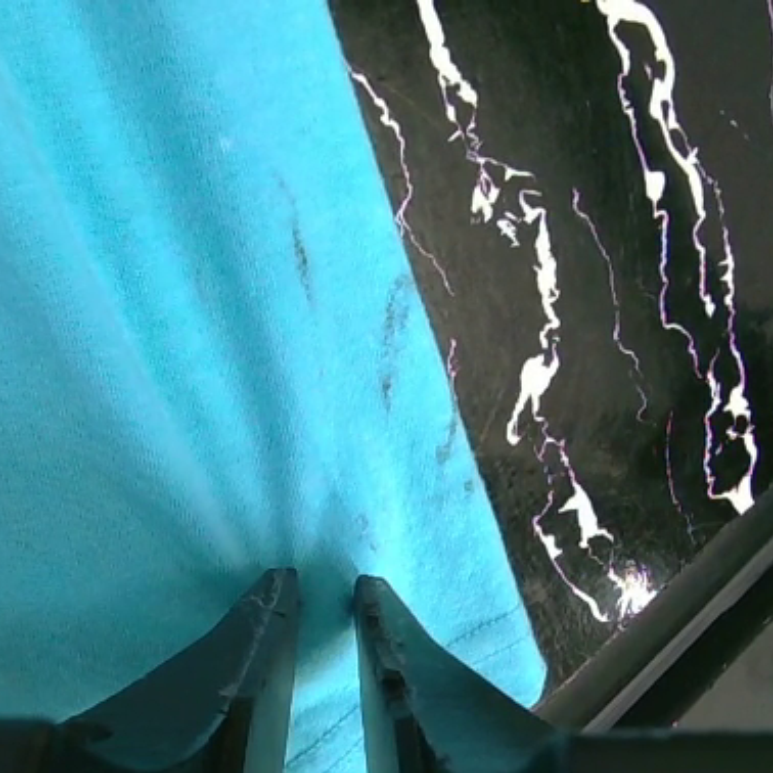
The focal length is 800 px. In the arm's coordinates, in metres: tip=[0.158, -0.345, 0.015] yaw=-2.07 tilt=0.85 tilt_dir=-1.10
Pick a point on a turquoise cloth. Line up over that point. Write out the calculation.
Turquoise cloth: at (52, 336)
Spot straight below the gripper: (313, 598)
Error right in the image ≈ -0.046 m
Error up in the image ≈ 0.048 m
Image right, in the arm's axes = (cos(yaw), sin(yaw)) = (cos(-2.07), sin(-2.07)) = (-0.479, -0.878)
Image up, in the arm's axes = (-sin(yaw), cos(yaw)) = (0.878, -0.479)
Move = error right × image right + error up × image up = -0.046 × (-0.479, -0.878) + 0.048 × (0.878, -0.479) = (0.064, 0.017) m
Target = tip + move = (0.158, -0.345) + (0.064, 0.017) = (0.222, -0.328) m
Distance to move = √(0.064² + 0.017²) = 0.066 m
Lined up before moving (within 0.02 m)? 0.066 ≥ 0.02, so no
